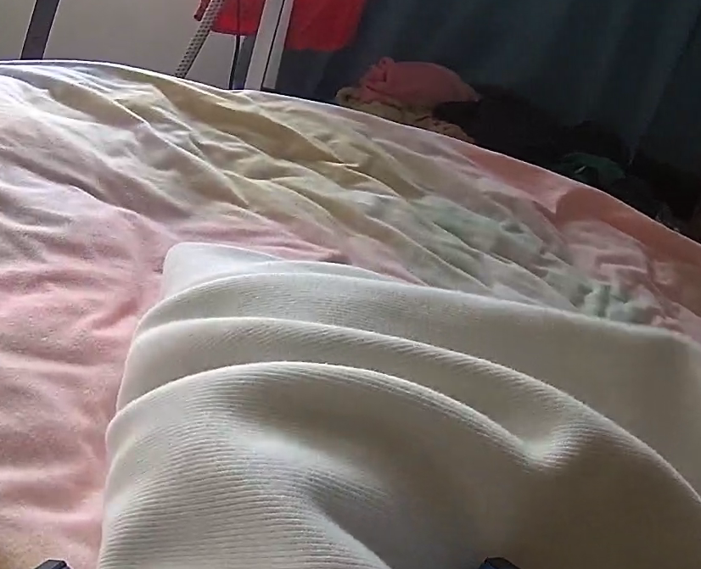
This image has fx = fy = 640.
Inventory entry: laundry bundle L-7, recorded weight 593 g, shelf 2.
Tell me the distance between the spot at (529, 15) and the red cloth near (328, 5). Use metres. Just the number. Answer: 0.65
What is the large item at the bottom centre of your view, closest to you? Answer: It is a piece of white ribbed fabric, possibly a garment.
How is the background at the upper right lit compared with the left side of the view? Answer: Darker, in shadow
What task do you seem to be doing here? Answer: I seem to be handling or folding a piece of laundry laid on a bed.
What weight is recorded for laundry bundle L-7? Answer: 593 g
